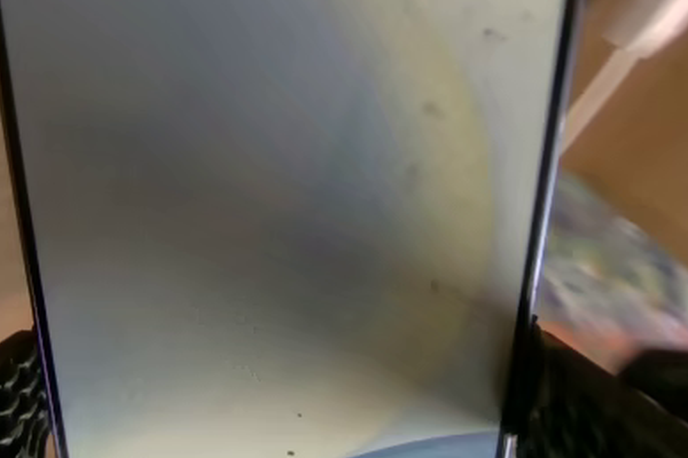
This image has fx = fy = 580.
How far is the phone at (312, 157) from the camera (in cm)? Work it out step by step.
Real size: about 7.4 cm
Edges: (13, 157), (555, 157)
Size in pixels = 555 - 13 = 542 px
Distance = focal length * real size / size in pixels = 580 * 7.4 / 542 = 7.9 cm
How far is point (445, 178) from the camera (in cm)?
8.0
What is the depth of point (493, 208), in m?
0.082
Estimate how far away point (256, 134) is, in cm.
7.7
